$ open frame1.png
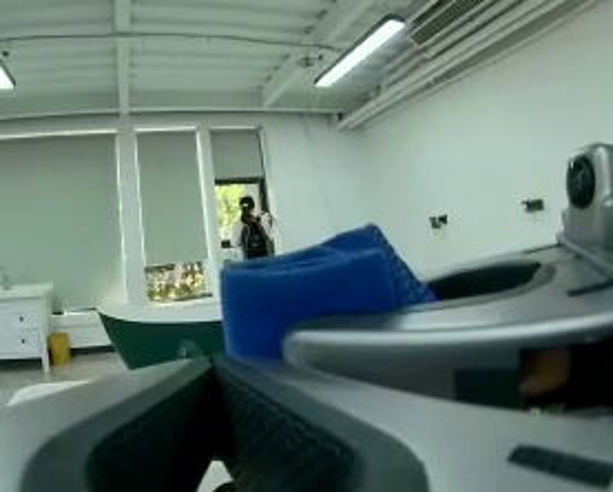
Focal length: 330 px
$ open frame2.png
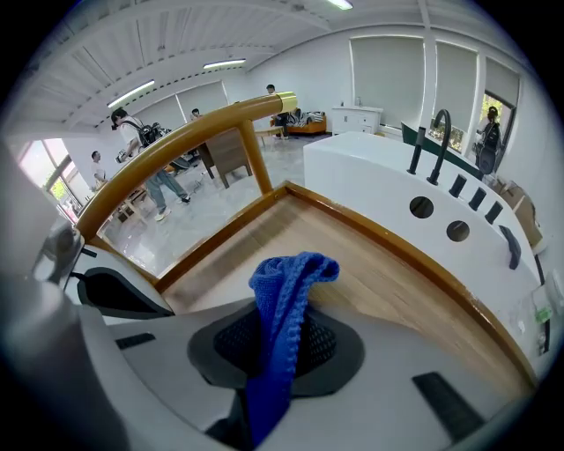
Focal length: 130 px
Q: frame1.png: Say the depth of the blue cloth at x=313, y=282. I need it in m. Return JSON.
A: {"estimate_m": 0.12}
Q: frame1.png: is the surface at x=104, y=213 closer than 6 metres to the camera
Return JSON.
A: {"estimate": true}
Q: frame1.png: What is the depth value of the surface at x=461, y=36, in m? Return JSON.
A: {"estimate_m": 2.70}
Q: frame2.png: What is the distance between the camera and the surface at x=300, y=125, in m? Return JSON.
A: {"estimate_m": 2.85}
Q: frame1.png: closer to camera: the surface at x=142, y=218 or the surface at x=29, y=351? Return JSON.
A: {"estimate": "surface at x=29, y=351"}
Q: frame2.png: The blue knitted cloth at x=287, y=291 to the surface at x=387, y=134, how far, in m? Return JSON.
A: {"estimate_m": 3.77}
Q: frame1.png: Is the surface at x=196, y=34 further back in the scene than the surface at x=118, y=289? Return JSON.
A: {"estimate": false}
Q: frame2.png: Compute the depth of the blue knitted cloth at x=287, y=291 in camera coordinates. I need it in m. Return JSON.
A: {"estimate_m": 0.08}
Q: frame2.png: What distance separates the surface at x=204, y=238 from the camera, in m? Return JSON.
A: {"estimate_m": 0.17}
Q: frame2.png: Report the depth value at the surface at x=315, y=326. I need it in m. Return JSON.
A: {"estimate_m": 0.06}
